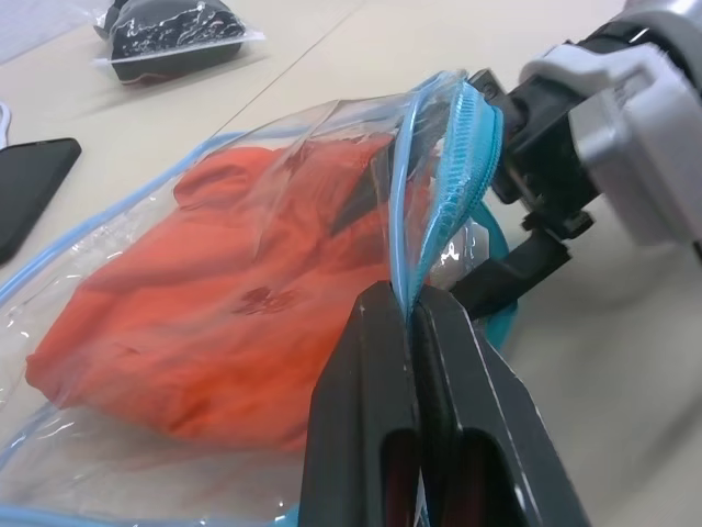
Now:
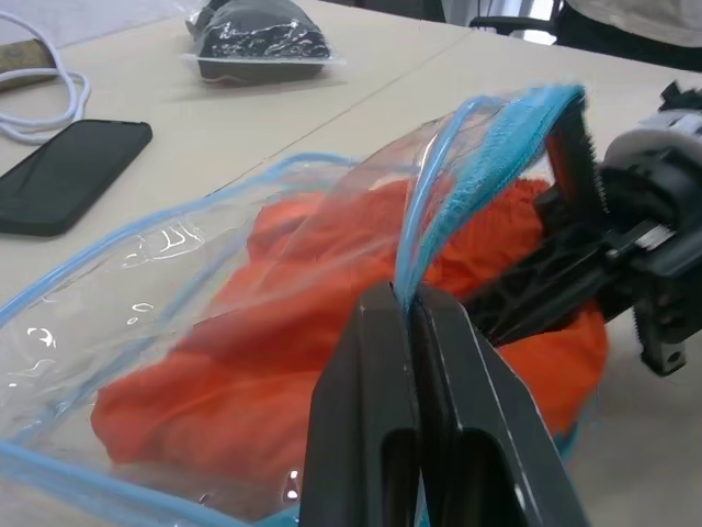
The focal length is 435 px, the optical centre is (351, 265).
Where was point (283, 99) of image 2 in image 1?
[207, 86]
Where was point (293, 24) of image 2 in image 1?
[199, 8]
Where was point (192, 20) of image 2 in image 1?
[100, 23]
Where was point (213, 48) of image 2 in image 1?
[123, 48]
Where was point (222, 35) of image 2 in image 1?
[129, 33]
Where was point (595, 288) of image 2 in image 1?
moved
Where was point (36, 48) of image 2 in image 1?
out of view
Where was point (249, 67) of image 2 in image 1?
[165, 60]
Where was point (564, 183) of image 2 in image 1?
moved
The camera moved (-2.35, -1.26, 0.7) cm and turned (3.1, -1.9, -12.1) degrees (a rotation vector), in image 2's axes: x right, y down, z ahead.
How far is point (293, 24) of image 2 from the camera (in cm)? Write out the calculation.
Match in image 1: (199, 8)
Lens distortion: small
Corrected for the turn = (199, 8) rotated by (-3.1, 1.9, 12.1) degrees = (272, 17)
Disparity in x = 272 - 293 = -21 px
Pixels from centre = 272 - 351 = -79 px
Depth = (focal length × move right - pixels from centre × move ahead) / disparity = (435 × (-2.35) - (-79) × 0.7) / (-21) = (-1022.25 - (-55.3)) / (-21) = -966.95 / (-21) = 46.0 cm
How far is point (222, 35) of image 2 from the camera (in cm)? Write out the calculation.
Match in image 1: (129, 33)
Lens distortion: small
Corrected for the turn = (129, 33) rotated by (-3.1, 1.9, 12.1) degrees = (201, 28)
Disparity in x = 201 - 222 = -21 px
Pixels from centre = 201 - 351 = -150 px
Depth = (focal length × move right - pixels from centre × move ahead) / disparity = (435 × (-2.35) - (-150) × 0.7) / (-21) = (-1022.25 - (-105)) / (-21) = -917.25 / (-21) = 43.7 cm
